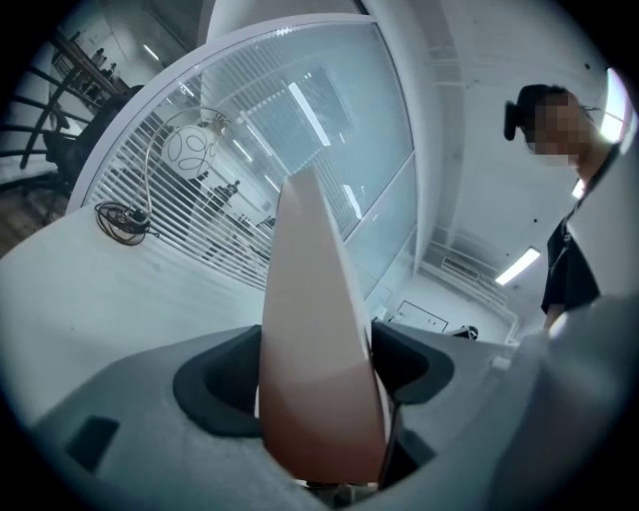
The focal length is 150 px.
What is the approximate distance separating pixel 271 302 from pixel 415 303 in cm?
411.9

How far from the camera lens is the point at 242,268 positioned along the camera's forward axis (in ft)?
2.075

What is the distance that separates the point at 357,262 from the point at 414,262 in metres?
2.264

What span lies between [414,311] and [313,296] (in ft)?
12.457

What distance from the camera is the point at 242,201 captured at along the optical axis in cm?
53.5

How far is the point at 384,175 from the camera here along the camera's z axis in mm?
976

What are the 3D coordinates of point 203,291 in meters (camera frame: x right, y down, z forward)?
(-0.339, 0.114, 0.369)

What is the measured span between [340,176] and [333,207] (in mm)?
176

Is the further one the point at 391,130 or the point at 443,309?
the point at 443,309

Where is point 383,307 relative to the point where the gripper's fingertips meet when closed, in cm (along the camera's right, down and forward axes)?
(90.9, 73.5, 188.2)

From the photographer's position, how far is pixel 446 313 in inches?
110.06

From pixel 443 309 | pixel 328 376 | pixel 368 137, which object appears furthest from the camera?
pixel 443 309

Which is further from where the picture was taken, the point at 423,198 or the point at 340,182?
the point at 423,198

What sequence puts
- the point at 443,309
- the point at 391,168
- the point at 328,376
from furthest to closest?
the point at 443,309
the point at 391,168
the point at 328,376

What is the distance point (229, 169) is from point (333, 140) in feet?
1.652

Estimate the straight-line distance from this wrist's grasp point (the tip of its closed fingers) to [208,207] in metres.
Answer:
0.570

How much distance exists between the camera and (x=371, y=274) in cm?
154.8

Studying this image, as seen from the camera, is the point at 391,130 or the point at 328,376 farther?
the point at 391,130

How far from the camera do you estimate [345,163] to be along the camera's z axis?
0.746 metres

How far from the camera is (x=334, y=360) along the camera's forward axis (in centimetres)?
6.5

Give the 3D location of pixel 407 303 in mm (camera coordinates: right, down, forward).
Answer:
(2072, 1204, 3158)

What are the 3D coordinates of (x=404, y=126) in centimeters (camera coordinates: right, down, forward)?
(66.1, -98.6, 87.3)

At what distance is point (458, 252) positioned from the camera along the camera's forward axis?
2.636 meters

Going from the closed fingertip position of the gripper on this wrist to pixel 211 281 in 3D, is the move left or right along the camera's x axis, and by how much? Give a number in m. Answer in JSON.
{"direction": "left", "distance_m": 0.376}

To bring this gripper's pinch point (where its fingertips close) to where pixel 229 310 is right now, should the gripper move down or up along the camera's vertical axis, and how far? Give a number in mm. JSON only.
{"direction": "down", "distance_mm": 121}

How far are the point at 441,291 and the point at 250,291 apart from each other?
4258 mm

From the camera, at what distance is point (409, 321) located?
284.9cm
